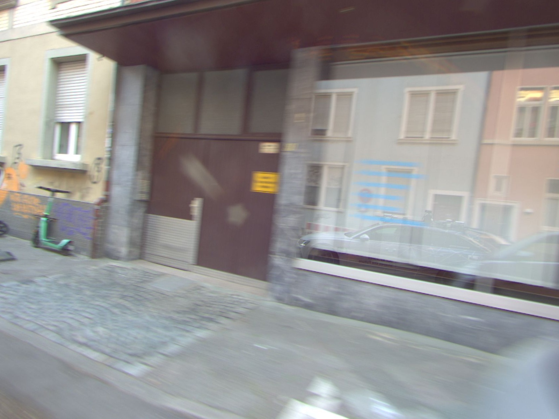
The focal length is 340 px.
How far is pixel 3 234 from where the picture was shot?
7306mm

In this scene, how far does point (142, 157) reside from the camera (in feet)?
20.3

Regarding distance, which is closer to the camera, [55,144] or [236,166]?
[236,166]

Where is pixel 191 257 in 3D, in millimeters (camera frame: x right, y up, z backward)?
(-1516, -803, -5899)

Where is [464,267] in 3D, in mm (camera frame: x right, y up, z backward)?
(2289, -692, -4266)

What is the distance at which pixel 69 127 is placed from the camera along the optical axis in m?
7.88

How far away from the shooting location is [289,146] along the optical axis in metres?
4.72

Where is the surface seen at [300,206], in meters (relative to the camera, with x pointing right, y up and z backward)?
(0.28, 0.04, -4.65)

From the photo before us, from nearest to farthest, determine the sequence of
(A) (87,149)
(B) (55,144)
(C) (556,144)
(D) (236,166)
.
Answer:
(C) (556,144), (D) (236,166), (A) (87,149), (B) (55,144)

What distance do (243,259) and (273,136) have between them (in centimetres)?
189

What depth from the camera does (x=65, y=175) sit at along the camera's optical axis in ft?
22.7

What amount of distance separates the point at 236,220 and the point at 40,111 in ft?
17.3

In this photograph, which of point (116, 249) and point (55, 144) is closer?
point (116, 249)

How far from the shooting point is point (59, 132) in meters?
7.55

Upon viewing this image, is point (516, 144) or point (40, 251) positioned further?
point (40, 251)

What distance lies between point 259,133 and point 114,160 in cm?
285

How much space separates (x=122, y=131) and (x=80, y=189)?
5.08ft

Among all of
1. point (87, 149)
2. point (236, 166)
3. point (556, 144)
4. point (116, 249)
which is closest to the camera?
point (556, 144)

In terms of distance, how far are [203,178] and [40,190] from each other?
13.1 ft

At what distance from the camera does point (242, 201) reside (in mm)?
5485

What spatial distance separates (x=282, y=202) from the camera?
4.76 m

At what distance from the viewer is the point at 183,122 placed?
243 inches

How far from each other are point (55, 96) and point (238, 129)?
4.74m
